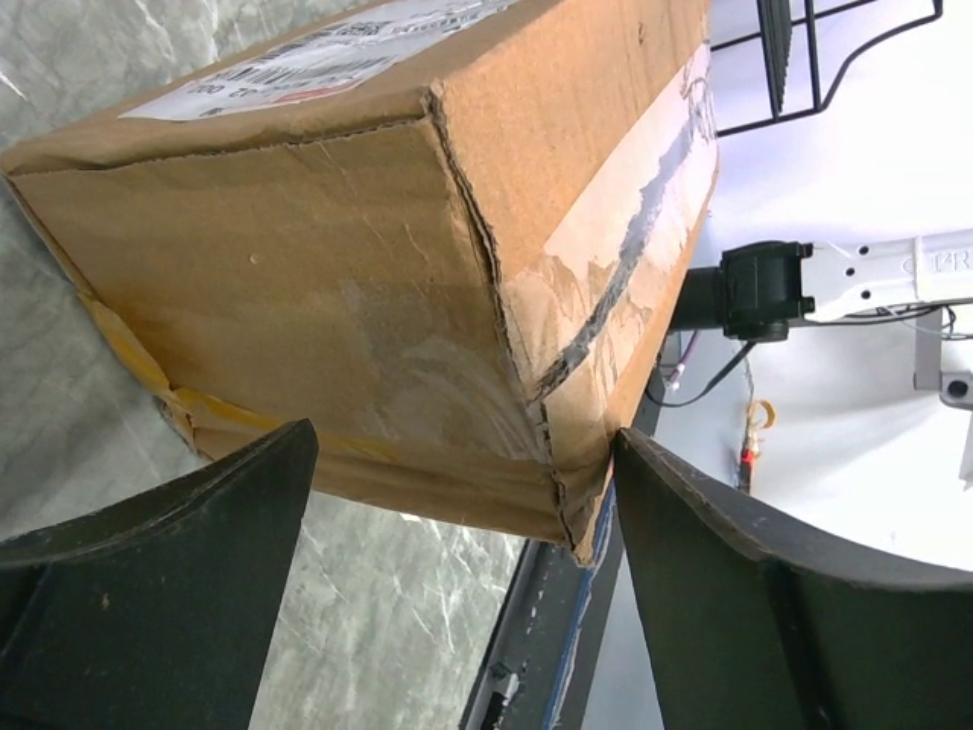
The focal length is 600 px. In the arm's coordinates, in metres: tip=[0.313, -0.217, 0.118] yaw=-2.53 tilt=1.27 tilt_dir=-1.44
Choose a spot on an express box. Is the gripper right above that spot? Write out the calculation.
Express box: at (380, 259)
Where the gripper would land: (460, 439)
Gap right in the image ~ -0.046 m
Gap up in the image ~ 0.031 m
Image right, in the arm's axes = (cos(yaw), sin(yaw)) = (cos(-2.53), sin(-2.53)) = (-0.819, -0.574)
Image up, in the arm's axes = (-sin(yaw), cos(yaw)) = (0.574, -0.819)
Move = gap right * image right + gap up * image up = -0.046 * (-0.819, -0.574) + 0.031 * (0.574, -0.819) = (0.055, 0.001) m
New position = tip + move = (0.313, -0.217) + (0.055, 0.001) = (0.368, -0.216) m
Length of the move = sqrt(0.055**2 + 0.001**2) = 0.055 m
Lined up (within 0.02 m)? 0.055 >= 0.02, so no
